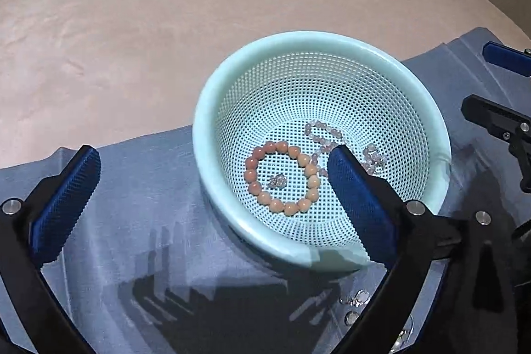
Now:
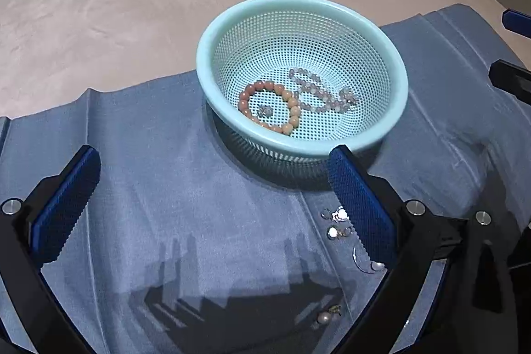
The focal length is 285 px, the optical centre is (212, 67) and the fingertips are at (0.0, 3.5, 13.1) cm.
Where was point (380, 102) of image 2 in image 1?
[413, 165]
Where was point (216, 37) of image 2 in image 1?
[218, 96]
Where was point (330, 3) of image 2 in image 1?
[351, 40]
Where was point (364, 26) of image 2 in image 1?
[392, 68]
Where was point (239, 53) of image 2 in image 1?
[245, 105]
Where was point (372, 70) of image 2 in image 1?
[402, 123]
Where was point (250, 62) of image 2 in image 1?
[258, 114]
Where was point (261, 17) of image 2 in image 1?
[271, 60]
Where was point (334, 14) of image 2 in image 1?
[356, 54]
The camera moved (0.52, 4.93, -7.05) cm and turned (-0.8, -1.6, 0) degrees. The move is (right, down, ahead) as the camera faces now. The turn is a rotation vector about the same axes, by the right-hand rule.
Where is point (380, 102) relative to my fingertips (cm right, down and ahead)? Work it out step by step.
Match in image 1: (413, 165)
Lens distortion: too large to triangulate
Estimated depth ~ 25.0 cm
Right of the camera ~ 17.0 cm
Down from the camera ~ 3.6 cm
From the fingertips = (right, down, depth) - fingertips = (17.0, 3.6, 25.0) - (0.0, 3.5, 13.1) = (17.0, 0.1, 11.9) cm
Between the fingers? no
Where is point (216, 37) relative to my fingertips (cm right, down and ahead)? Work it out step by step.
Match in image 1: (218, 96)
Lens distortion: small
Without the rotation = (218, 96) rotated by (0.8, 1.6, 0) degrees = (226, 92)
Shift in y = 92 - 37 = 55 px
Pixels from centre = 92 - 67 = 25 px
Depth = (focal length * move down - pixels from centre * move ahead) / shift = (285 * 4.93 - 25 * (-7.05)) / 55 = (1405.05 - (-176.25)) / 55 = 1581.3 / 55 = 28.8 cm
Right of the camera = (x - centre x) * depth / focal length = (216 - 212) * 28.8 / 285 = 0.4 cm
Down from the camera = (y - centre y) * depth / focal length = (37 - 67) * 28.8 / 285 = -3.0 cm
From the fingertips = (right, down, depth) - fingertips = (0.4, -3.0, 28.8) - (0.0, 3.5, 13.1) = (0.4, -6.5, 15.7) cm
Between the fingers? no
